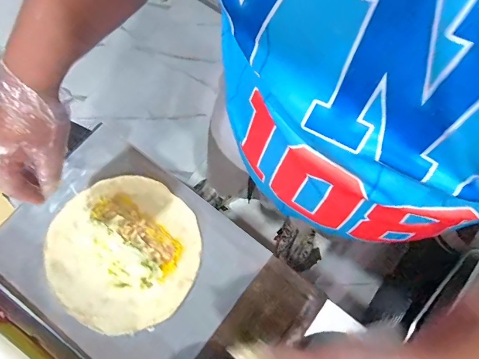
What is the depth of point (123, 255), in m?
0.54
